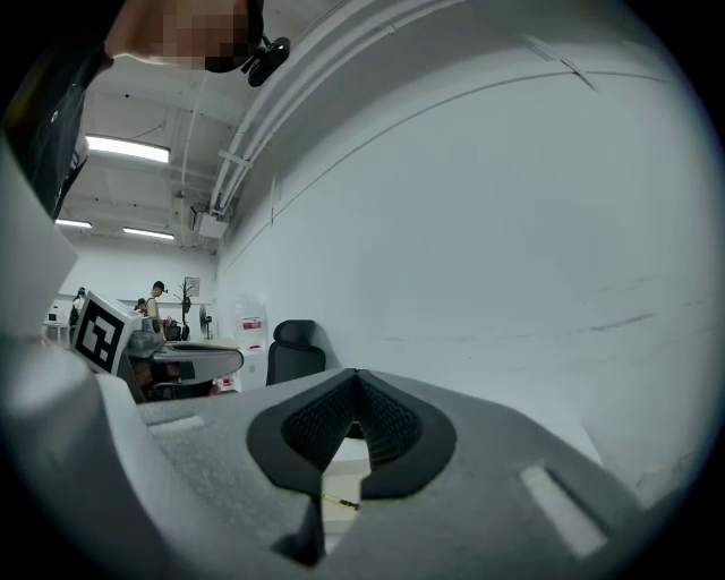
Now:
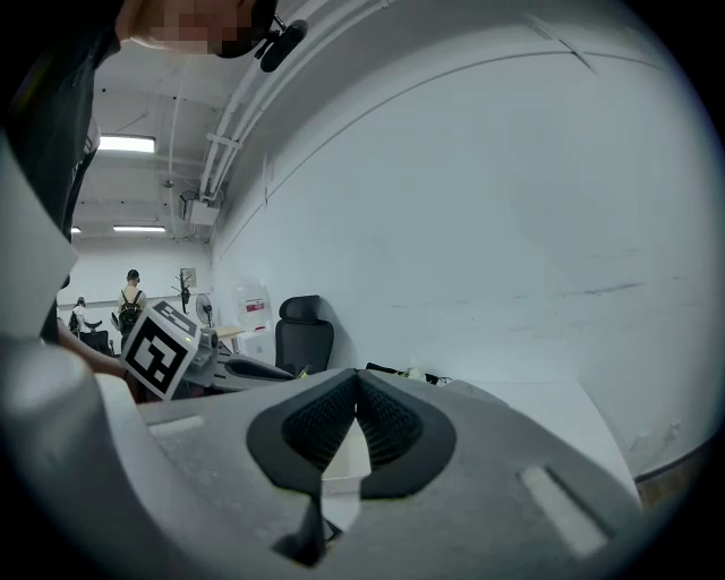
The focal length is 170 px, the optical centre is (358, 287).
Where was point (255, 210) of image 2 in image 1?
[261, 228]
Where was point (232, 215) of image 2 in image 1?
[240, 231]
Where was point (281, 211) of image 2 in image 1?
[285, 232]
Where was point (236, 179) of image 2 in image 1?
[245, 196]
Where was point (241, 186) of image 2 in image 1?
[250, 203]
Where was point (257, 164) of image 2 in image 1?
[267, 184]
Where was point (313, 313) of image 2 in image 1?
[306, 338]
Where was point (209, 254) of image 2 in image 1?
[214, 266]
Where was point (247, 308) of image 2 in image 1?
[244, 326]
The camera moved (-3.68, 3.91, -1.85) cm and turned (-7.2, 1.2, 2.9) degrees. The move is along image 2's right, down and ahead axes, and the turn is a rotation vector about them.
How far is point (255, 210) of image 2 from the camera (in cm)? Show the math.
Same point in image 1: (261, 228)
Lens distortion: too large to triangulate
Depth ≈ 166.5 cm
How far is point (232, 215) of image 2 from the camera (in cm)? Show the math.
Same point in image 1: (240, 231)
Lens distortion: too large to triangulate
Depth ≈ 234.1 cm
